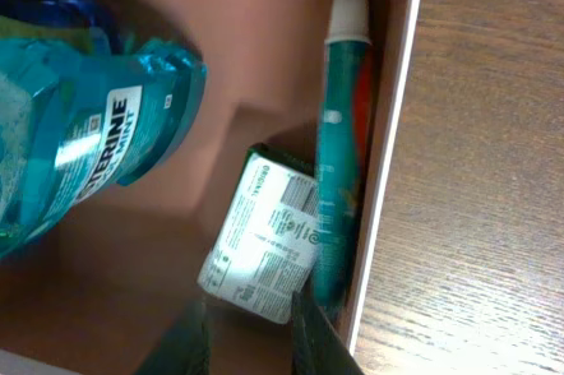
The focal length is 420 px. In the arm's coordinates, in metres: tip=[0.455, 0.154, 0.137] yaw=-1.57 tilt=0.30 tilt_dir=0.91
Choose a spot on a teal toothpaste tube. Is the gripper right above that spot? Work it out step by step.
Teal toothpaste tube: at (341, 157)
Going straight down, the gripper lands at: (295, 182)
Error right in the picture ≈ 0.021 m
Error up in the picture ≈ 0.017 m
Picture right, in the arm's axes = (cos(yaw), sin(yaw)) = (cos(-1.57), sin(-1.57)) = (0.001, -1.000)
Picture up, in the arm's axes = (-sin(yaw), cos(yaw)) = (1.000, 0.001)
Move = error right * picture right + error up * picture up = 0.021 * (0.001, -1.000) + 0.017 * (1.000, 0.001) = (0.017, -0.021) m
Goal = tip + move = (0.455, 0.154) + (0.017, -0.021) = (0.472, 0.133) m
Length of the move = sqrt(0.017^2 + (-0.021)^2) = 0.027 m
Lined up (within 0.02 m)? 0.027 >= 0.02, so no
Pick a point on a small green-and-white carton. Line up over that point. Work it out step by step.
Small green-and-white carton: at (262, 239)
Going straight down, the gripper lands at: (295, 182)
Error right in the picture ≈ -0.016 m
Error up in the picture ≈ -0.032 m
Picture right, in the arm's axes = (cos(yaw), sin(yaw)) = (cos(-1.57), sin(-1.57)) = (0.001, -1.000)
Picture up, in the arm's axes = (-sin(yaw), cos(yaw)) = (1.000, 0.001)
Move = error right * picture right + error up * picture up = -0.016 * (0.001, -1.000) + (-0.032) * (1.000, 0.001) = (-0.032, 0.016) m
Goal = tip + move = (0.455, 0.154) + (-0.032, 0.016) = (0.423, 0.170) m
Length of the move = sqrt((-0.032)^2 + 0.016^2) = 0.036 m
Lined up before moving (within 0.02 m)? 0.036 >= 0.02, so no
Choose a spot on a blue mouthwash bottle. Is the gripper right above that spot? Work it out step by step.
Blue mouthwash bottle: at (77, 142)
Going straight down, the gripper lands at: (295, 182)
Error right in the picture ≈ -0.057 m
Error up in the picture ≈ 0.033 m
Picture right, in the arm's axes = (cos(yaw), sin(yaw)) = (cos(-1.57), sin(-1.57)) = (0.001, -1.000)
Picture up, in the arm's axes = (-sin(yaw), cos(yaw)) = (1.000, 0.001)
Move = error right * picture right + error up * picture up = -0.057 * (0.001, -1.000) + 0.033 * (1.000, 0.001) = (0.033, 0.057) m
Goal = tip + move = (0.455, 0.154) + (0.033, 0.057) = (0.488, 0.211) m
Length of the move = sqrt(0.033^2 + 0.057^2) = 0.066 m
Lined up (within 0.02 m)? 0.066 >= 0.02, so no
